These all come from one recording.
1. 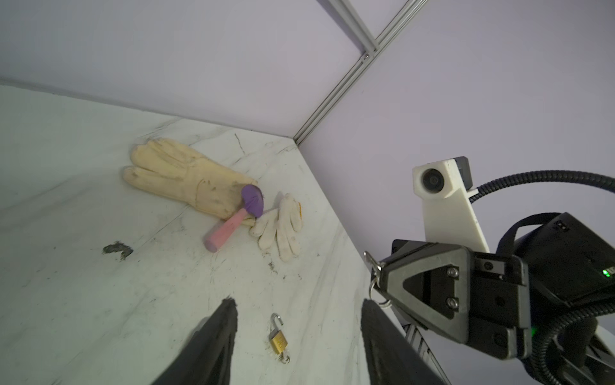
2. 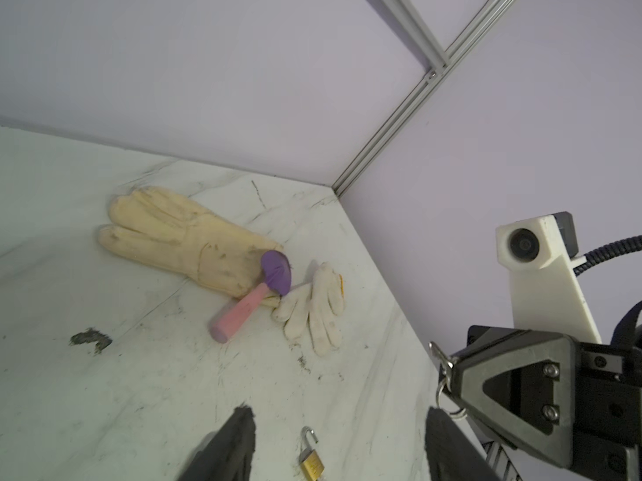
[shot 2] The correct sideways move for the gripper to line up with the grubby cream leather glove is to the left.
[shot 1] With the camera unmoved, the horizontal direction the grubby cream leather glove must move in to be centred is right.
